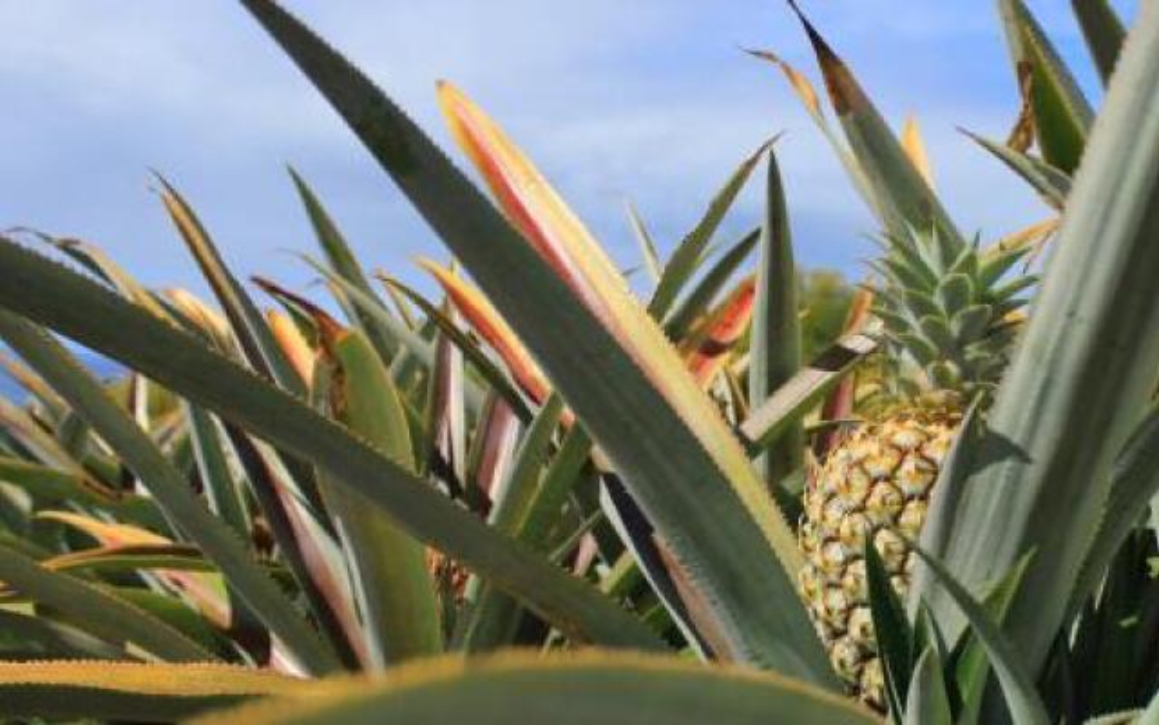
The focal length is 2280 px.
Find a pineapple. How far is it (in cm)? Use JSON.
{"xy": [904, 430], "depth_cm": 136.9}
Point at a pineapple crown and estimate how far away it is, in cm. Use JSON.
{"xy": [948, 310], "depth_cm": 137.9}
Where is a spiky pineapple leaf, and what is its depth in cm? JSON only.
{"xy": [777, 328], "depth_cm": 168.3}
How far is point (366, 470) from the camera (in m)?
1.121
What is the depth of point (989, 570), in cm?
114.3
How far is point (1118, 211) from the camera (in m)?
1.058
